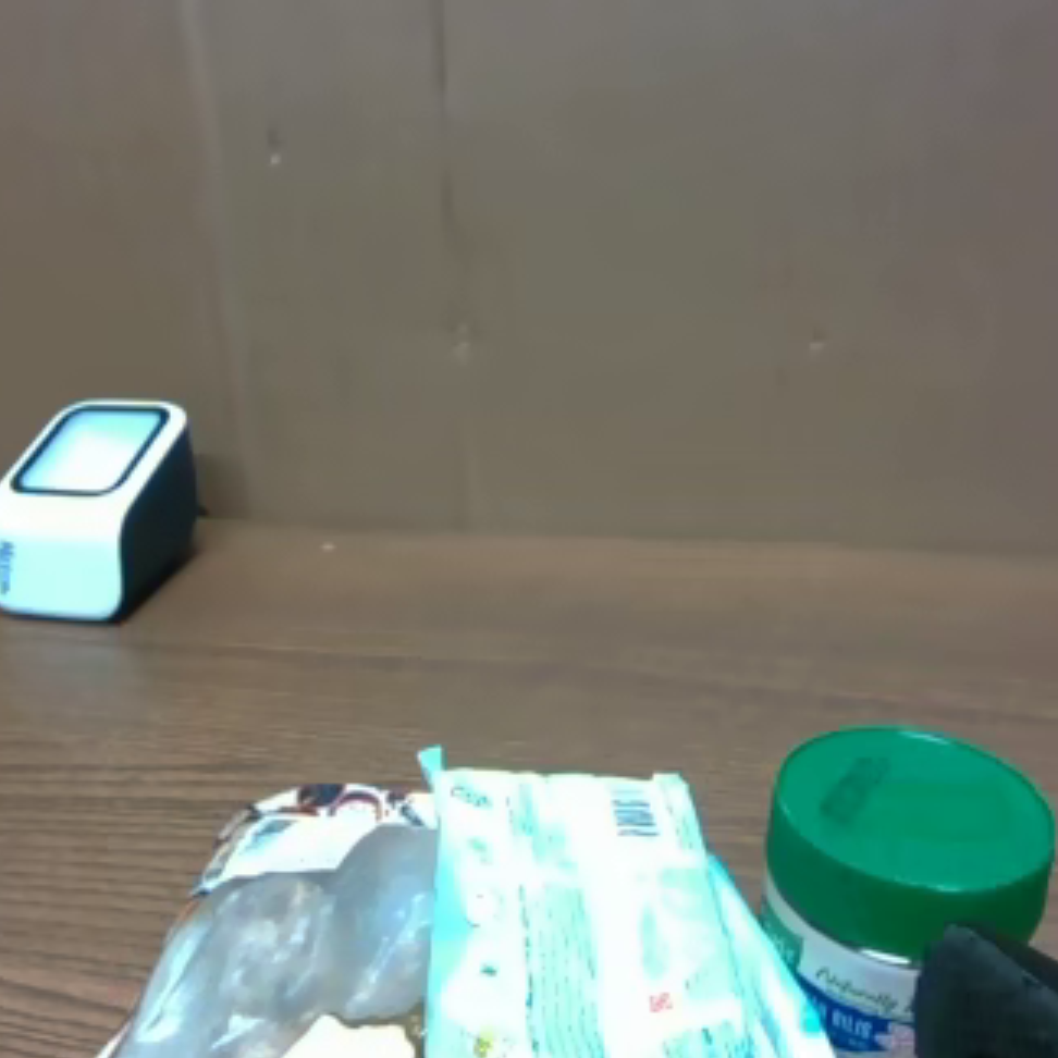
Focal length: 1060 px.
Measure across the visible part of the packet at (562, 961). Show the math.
Actual size: about 8.7 cm
Edge pixels: (432, 961), (778, 961)
Apparent size = 778 - 432 = 346 px
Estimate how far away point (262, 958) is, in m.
0.29
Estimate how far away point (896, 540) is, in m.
0.59
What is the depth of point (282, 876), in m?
0.33
